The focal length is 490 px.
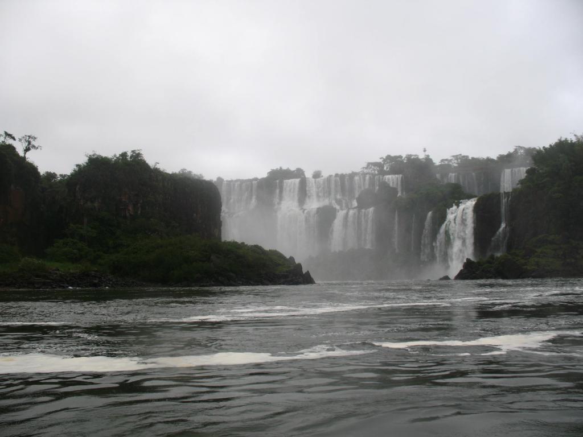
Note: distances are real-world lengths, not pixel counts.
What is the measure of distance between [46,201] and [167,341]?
7518cm

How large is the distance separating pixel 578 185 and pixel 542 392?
81.0 m

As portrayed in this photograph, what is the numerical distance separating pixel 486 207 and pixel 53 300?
226 feet

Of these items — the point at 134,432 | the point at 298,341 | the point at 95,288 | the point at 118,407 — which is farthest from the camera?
the point at 95,288

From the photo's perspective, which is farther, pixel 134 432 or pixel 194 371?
pixel 194 371

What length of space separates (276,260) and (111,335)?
61.3 meters

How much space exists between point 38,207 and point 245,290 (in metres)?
45.7

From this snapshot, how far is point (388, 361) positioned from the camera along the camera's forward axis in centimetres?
750

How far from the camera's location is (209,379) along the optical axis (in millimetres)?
6328

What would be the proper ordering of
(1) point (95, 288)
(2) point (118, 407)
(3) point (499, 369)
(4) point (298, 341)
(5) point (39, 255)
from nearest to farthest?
(2) point (118, 407) → (3) point (499, 369) → (4) point (298, 341) → (1) point (95, 288) → (5) point (39, 255)

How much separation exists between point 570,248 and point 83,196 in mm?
74312

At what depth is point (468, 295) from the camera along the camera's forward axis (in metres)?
29.0

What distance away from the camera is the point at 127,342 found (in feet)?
33.4

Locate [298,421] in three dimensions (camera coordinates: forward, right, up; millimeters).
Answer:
(4422, 64, -1839)

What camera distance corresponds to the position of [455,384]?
579 cm

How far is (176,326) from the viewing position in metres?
13.4

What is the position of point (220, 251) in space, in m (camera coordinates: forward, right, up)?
(68.44, -9.94, -4.67)

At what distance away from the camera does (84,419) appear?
4504 mm

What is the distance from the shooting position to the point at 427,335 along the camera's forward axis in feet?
35.1

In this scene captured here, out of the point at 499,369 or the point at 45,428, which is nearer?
the point at 45,428

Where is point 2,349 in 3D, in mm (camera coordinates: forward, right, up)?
(9180, -5434, -2457)

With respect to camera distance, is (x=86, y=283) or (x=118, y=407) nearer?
(x=118, y=407)

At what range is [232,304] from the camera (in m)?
23.2
